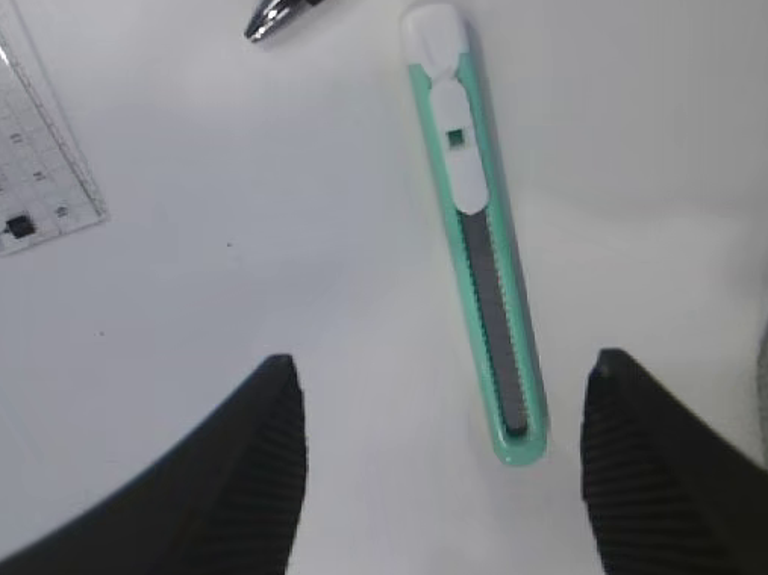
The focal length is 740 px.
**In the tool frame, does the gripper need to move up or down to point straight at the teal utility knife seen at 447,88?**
up

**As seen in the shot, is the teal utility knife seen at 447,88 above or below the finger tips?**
above

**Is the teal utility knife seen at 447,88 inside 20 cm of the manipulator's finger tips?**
yes

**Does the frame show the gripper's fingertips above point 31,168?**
no

